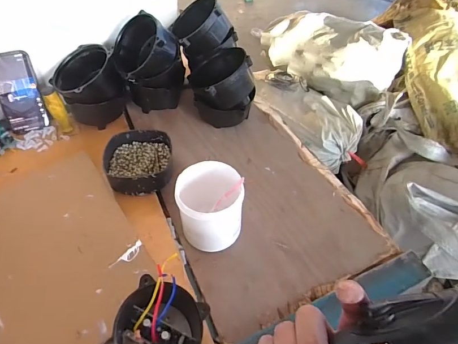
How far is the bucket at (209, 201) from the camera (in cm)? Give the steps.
Endpoints: (209, 160), (209, 252)
Real size ~ 13.7 cm
Size in pixels = 252 - 160 = 92 px
Focal length ~ 330 px
Depth = focal length * real size / size in pixels = 330 * 13.7 / 92 = 49.1 cm
